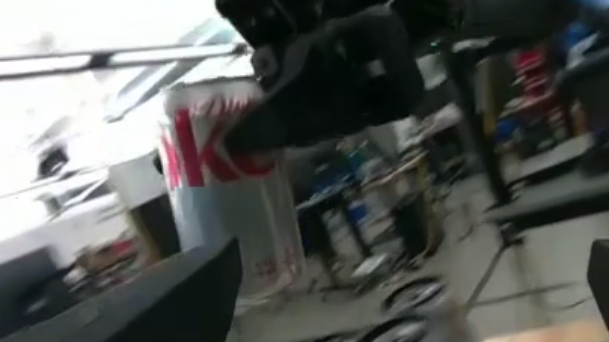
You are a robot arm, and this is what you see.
(1) Need depth of pixel (x=166, y=11) from the camera. (Unit: cm) Format: JSON
Solution: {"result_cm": 397}
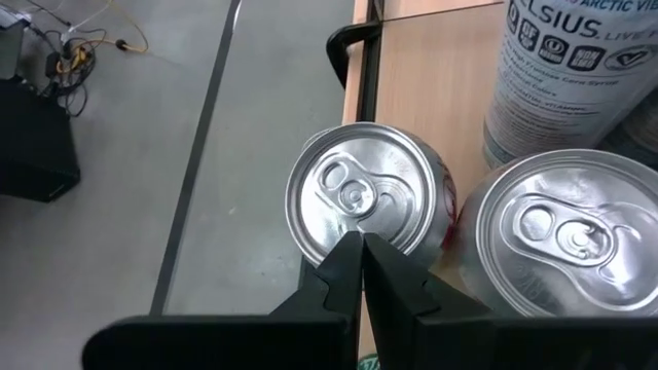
(2) Need depth of pixel (x=350, y=101) from the camera. (Unit: cm) Format: JSON
Solution: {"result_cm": 43}
